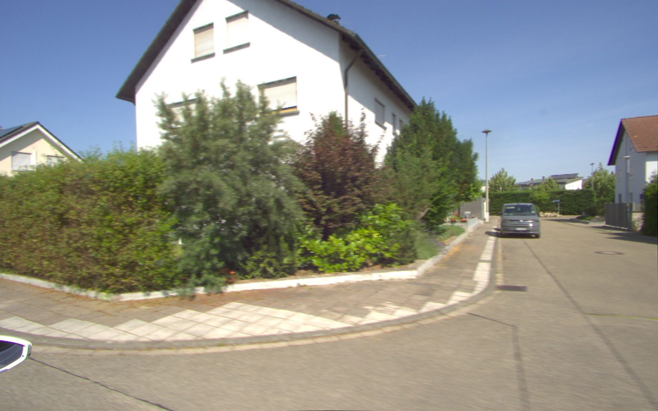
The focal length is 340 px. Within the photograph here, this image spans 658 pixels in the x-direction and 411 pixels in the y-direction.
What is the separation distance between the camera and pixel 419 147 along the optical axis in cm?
1187

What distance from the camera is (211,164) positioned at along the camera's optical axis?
551cm

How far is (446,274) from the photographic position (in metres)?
7.72

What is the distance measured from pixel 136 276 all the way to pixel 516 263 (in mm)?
9685

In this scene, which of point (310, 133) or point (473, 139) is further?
point (473, 139)

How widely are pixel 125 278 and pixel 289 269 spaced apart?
114 inches

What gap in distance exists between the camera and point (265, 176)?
6.20m

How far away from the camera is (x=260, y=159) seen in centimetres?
589

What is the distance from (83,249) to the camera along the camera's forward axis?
18.0 ft

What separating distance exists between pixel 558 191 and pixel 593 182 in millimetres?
12108

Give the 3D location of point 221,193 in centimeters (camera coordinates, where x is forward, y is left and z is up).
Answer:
(492, 157, 26)

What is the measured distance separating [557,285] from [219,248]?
6.61m

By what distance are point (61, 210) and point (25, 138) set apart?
25823mm

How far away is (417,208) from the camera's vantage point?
8.69 meters

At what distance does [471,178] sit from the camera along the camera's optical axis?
12.4m

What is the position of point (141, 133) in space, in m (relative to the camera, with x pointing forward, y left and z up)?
(15.14, 8.47, 3.40)

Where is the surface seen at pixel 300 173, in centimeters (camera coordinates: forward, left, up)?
(735, 63, 80)

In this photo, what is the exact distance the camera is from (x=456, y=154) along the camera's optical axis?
460 inches

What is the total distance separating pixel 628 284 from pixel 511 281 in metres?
2.10

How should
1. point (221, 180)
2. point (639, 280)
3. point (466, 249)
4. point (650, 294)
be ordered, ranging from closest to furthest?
point (221, 180) → point (650, 294) → point (639, 280) → point (466, 249)

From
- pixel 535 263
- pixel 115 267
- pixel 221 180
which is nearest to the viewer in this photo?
pixel 221 180

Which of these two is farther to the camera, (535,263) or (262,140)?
(535,263)

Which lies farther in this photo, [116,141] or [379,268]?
[379,268]
